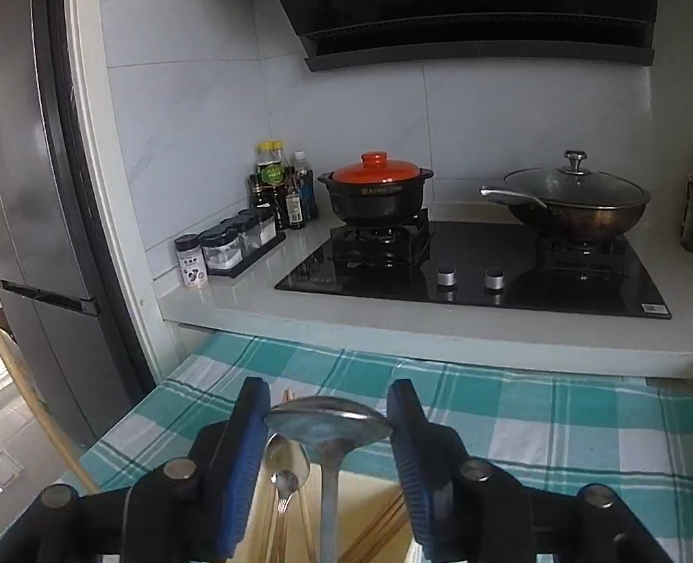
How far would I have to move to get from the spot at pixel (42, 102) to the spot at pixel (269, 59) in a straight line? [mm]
Close to 678 millimetres.
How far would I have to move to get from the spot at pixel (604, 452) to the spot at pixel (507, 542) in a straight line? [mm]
Close to 513 millimetres.
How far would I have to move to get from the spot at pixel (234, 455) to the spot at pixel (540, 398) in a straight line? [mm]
Close to 565 millimetres.
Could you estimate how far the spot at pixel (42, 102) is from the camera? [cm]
Estimated at 66.8 centimetres.
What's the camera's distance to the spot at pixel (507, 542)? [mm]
Estimated at 56 millimetres.
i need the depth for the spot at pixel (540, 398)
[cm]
It's about 54.1 centimetres away.
